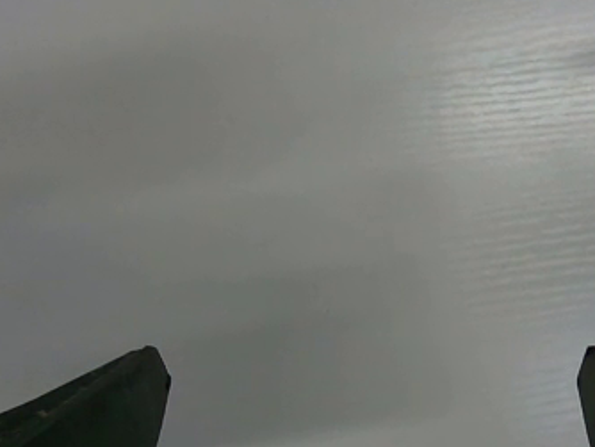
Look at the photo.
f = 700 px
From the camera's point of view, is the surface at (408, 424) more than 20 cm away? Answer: yes
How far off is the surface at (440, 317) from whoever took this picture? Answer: The camera is 25.7 cm from the surface at (440, 317).
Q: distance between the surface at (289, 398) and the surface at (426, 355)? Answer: Just about 5.5 cm.
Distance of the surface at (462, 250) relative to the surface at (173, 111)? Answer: About 11.3 cm.
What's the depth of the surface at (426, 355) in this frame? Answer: 26.0 cm from the camera.
